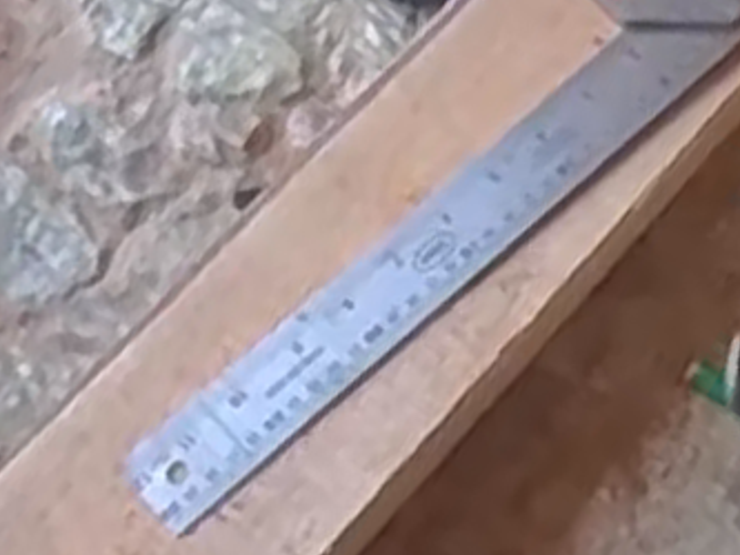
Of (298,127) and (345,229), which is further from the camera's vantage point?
(298,127)

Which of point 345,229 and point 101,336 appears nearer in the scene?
point 345,229

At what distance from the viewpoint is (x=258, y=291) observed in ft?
2.072

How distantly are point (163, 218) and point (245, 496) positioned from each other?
150mm

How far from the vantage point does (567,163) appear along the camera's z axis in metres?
0.626

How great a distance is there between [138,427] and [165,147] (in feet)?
0.491

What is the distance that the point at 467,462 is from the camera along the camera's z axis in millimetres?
661

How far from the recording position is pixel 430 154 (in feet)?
2.094

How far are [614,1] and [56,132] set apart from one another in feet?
0.848

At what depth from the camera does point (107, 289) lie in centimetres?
70.3

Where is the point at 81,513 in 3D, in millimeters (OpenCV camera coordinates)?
(-106, 87, 619)

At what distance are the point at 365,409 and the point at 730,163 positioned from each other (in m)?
0.197

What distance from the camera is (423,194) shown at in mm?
633

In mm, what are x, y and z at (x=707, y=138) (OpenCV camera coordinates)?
(136, -56, 637)

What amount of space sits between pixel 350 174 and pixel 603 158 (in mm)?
101

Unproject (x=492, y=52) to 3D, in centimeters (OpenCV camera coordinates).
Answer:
(5.0, -9.2, 64.7)

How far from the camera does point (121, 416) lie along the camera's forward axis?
623 mm

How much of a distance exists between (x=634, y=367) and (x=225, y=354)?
16.9 centimetres

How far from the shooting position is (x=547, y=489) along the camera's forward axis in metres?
0.657

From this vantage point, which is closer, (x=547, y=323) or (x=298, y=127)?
(x=547, y=323)

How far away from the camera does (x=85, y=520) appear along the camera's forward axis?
2.029 feet
